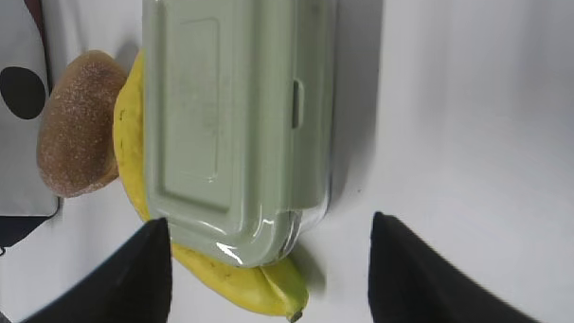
Is the gripper going to be short of the bread seen at <81, 135> even after moving 90 mm in the direction it points? Return a boolean.

true

Is the gripper going to be short of the lunch box seen at <233, 101> even after moving 190 mm in the direction it points? Return a boolean.

false

Lining up with the banana seen at <236, 285> — what's the left/right and up/down move for the gripper?

left: 15 mm, then down: 88 mm

Relative to the hand, does the bread seen at <81, 135> fall on the left or right?

left

Does the end effector have to travel left to line up with the lunch box seen at <233, 101>? Return a boolean.

true

Identify whether the end effector should move up or down in the wrist image to point at the lunch box seen at <233, 101>.

up

Tell me how much farther the gripper must advance to line up with the banana seen at <236, 285>.

approximately 89 mm

